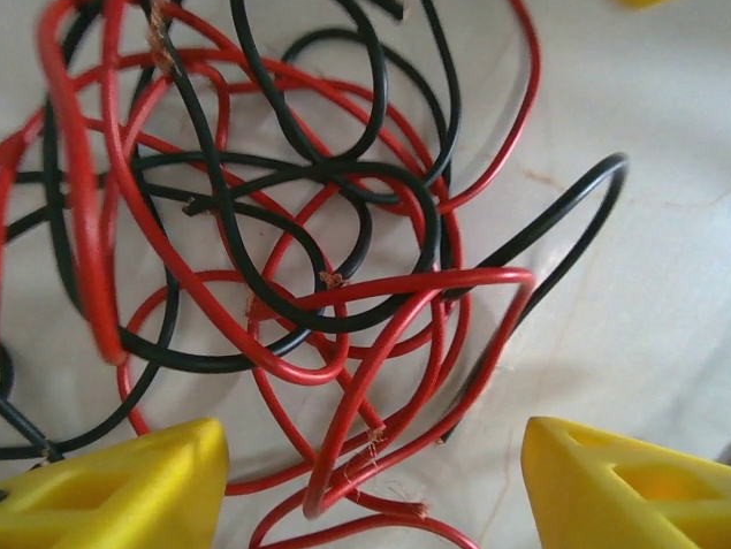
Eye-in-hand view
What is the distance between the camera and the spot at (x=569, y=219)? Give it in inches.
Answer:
5.5 inches
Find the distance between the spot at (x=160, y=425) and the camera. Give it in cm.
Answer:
12.7 centimetres
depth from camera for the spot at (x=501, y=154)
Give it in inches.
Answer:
5.4 inches
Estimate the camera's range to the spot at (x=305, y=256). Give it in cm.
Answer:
13.2 centimetres
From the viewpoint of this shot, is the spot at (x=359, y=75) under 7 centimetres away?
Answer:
no
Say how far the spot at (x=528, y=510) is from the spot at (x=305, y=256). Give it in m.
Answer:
0.103 metres
